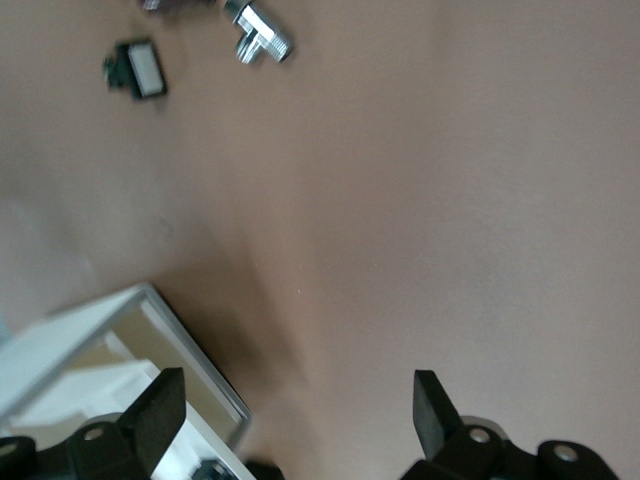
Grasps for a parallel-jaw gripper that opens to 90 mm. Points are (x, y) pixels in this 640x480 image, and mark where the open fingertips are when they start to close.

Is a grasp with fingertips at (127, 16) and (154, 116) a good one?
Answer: Yes

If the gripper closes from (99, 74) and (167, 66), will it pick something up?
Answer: Yes

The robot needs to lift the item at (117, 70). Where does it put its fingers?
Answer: [[116, 22], [165, 117]]

